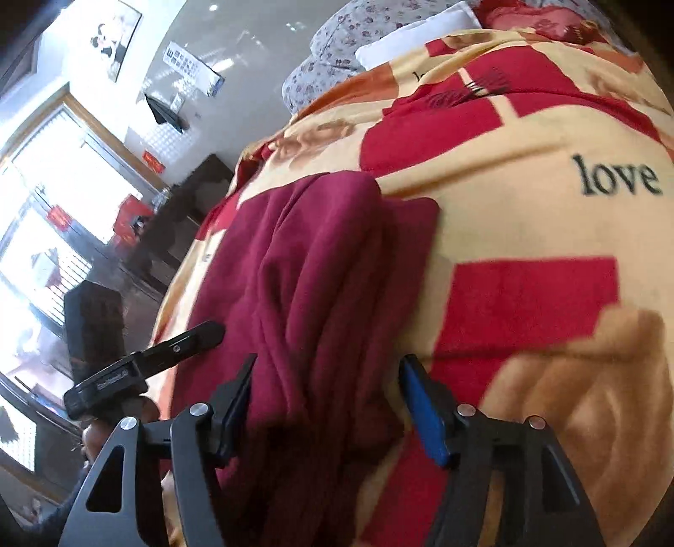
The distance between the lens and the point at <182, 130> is 54 inches.
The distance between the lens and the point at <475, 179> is 5 inches.
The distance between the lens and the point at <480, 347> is 4 inches.
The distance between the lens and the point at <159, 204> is 54 inches.
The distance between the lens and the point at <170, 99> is 45 inches.
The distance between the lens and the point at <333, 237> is 4 inches.
